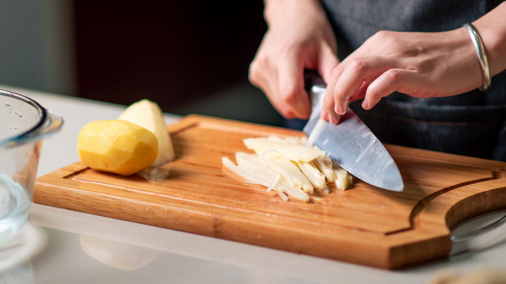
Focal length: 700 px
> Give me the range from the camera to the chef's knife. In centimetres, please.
72.9
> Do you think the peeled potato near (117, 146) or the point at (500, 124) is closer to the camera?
peeled potato near (117, 146)
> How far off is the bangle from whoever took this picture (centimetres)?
72.3
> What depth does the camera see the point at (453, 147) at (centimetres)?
87.4
